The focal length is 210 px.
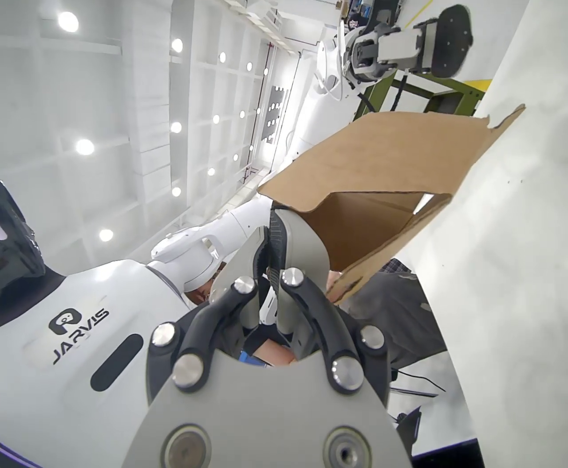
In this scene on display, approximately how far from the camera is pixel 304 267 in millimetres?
101

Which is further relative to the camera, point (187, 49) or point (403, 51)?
point (187, 49)

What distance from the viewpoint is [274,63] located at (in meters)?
6.086

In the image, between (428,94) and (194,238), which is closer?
(194,238)

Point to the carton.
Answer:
(382, 151)

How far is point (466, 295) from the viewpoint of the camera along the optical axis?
12.35 inches

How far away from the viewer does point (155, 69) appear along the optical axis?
135.23 inches

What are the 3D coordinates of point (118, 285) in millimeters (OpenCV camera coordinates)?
(-227, 88, 306)

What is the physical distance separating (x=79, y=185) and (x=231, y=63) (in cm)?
410.2

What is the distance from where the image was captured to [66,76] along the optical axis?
2.526m

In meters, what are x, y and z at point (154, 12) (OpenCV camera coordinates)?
(-1.828, -3.296, 3.013)

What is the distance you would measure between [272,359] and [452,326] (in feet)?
2.065

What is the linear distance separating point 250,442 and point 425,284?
503 millimetres

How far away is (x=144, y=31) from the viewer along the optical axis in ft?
9.919

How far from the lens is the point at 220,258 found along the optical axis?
50.7 centimetres

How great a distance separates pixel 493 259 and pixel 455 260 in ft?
0.255

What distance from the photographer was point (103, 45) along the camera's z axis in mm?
2696
